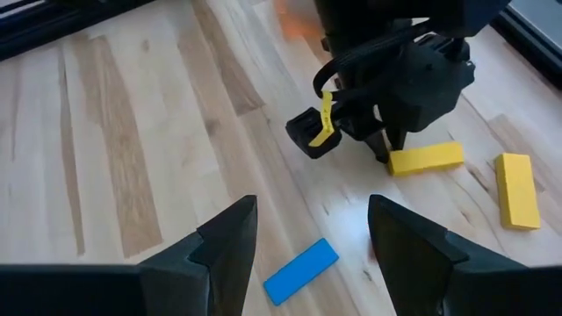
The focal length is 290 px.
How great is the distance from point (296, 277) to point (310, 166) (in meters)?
0.123

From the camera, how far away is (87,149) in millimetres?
380

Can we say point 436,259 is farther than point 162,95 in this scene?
No

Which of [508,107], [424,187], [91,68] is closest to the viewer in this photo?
[424,187]

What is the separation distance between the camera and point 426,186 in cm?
30.7

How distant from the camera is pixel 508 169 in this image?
0.948ft

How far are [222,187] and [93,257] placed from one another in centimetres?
16.5

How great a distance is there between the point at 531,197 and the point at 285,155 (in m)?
0.253

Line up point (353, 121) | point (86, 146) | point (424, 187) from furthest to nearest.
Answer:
1. point (86, 146)
2. point (424, 187)
3. point (353, 121)

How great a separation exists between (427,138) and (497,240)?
124 mm

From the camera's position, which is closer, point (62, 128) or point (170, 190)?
point (170, 190)

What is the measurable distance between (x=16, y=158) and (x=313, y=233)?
0.417 meters

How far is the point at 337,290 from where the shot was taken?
27.8 centimetres

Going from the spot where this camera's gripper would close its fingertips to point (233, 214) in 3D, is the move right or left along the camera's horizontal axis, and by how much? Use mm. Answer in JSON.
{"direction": "left", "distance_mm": 26}

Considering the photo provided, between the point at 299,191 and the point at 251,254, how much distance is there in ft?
0.749

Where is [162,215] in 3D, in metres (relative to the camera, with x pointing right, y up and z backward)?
(-0.143, -0.066, -0.330)

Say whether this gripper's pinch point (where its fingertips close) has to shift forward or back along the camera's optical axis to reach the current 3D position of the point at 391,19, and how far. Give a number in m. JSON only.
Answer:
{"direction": "forward", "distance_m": 0.083}

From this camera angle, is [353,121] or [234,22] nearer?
[353,121]

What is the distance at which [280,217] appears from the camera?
0.314 meters

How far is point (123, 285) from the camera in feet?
0.115

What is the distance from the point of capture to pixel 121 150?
373mm

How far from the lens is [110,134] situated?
38.6 centimetres

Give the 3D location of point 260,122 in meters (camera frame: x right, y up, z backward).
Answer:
(-0.031, 0.047, -0.365)

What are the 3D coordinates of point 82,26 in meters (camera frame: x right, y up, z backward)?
(-0.342, 0.223, -0.475)

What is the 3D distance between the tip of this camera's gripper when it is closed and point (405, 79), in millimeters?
166

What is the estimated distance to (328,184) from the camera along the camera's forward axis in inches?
12.65

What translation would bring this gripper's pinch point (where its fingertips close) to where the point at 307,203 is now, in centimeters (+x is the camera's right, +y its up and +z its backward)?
(1.5, -3.1, -20.7)
